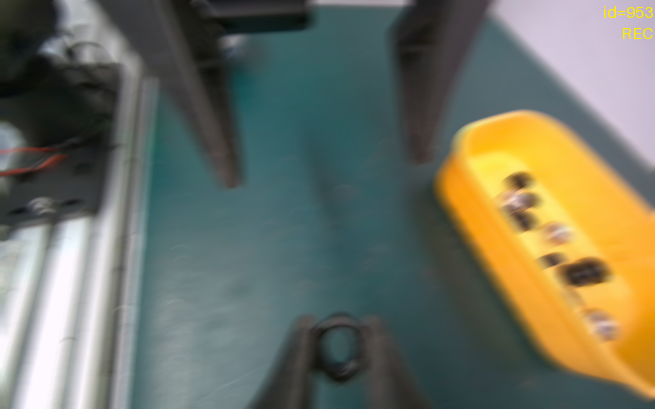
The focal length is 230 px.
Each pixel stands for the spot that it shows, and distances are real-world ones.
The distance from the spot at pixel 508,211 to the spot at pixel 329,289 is 9.2 in.
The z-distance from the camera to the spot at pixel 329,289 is 8.5 in.
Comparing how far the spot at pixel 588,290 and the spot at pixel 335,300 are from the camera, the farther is the spot at pixel 588,290.
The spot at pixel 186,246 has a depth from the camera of 8.4 in.
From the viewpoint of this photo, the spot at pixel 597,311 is 9.2 in away.
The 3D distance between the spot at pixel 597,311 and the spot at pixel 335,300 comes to 10.6 in.
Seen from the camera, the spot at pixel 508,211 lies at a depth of 11.0 in.
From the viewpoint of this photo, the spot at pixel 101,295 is 7.3 in away.
